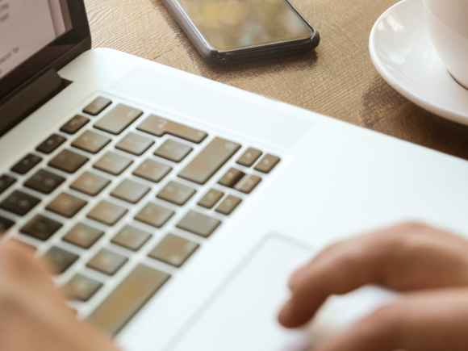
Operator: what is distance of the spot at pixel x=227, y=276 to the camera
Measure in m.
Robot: 0.324
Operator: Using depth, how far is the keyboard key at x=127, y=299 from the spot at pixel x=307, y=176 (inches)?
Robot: 4.5
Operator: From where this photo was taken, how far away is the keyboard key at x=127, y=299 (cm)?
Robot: 31.0
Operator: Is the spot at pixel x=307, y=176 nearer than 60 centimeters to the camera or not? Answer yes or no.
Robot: yes
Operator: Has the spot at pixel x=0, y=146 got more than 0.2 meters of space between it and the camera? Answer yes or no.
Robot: yes
